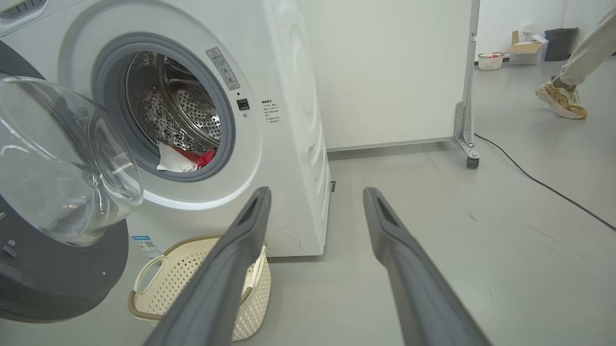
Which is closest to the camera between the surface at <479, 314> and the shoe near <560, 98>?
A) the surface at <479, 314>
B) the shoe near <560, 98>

A

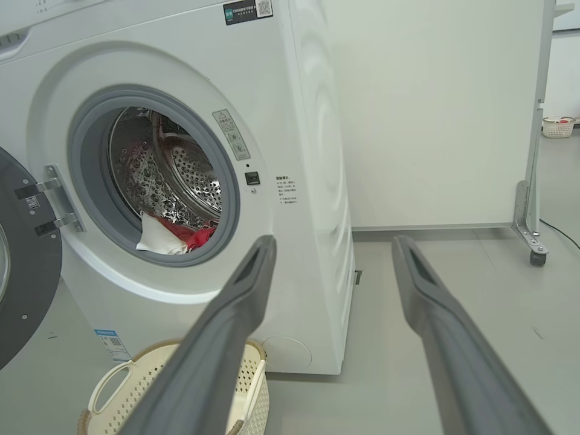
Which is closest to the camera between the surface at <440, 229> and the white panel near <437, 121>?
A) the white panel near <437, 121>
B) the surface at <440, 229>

A

